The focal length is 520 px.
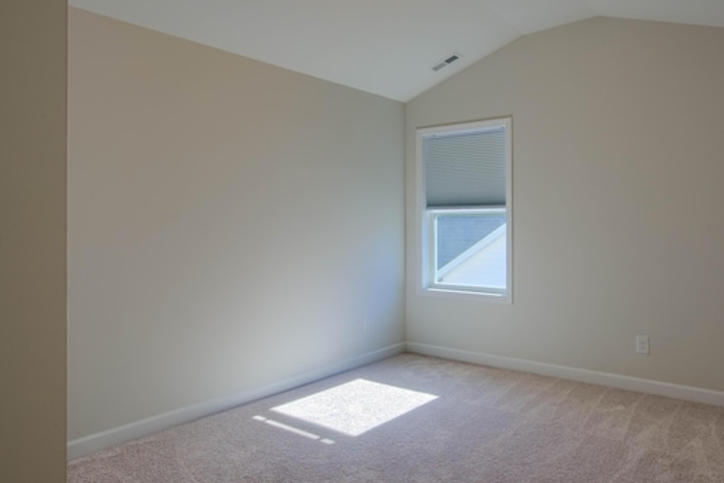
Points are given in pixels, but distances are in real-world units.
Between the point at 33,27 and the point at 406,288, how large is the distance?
414 centimetres

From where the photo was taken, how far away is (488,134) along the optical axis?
176 inches

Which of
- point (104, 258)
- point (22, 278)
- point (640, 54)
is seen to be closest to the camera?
point (22, 278)

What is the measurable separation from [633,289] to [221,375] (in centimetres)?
297

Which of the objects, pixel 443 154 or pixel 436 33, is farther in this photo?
pixel 443 154

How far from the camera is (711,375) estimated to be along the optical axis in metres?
3.43

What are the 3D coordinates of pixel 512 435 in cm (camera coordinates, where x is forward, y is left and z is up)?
(302, -88, -112)

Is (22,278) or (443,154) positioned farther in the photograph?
(443,154)

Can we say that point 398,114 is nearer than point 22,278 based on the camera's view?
No

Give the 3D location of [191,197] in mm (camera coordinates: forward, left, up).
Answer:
(3303, 1061, 280)

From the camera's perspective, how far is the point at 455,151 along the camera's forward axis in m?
4.70

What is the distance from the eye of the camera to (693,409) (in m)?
3.34

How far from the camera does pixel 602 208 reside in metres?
3.84

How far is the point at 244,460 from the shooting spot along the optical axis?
2.77 metres

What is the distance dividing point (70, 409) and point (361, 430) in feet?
5.14

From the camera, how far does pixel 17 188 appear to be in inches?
44.5

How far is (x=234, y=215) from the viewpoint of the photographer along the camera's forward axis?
354cm

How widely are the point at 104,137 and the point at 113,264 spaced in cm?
70

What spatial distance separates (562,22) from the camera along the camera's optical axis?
3.89 meters

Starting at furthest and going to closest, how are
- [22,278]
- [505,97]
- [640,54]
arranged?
[505,97]
[640,54]
[22,278]

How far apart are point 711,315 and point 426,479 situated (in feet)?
7.60

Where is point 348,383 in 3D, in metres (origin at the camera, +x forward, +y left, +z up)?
(4.02, 0.10, -1.08)

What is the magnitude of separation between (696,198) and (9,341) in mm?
3825
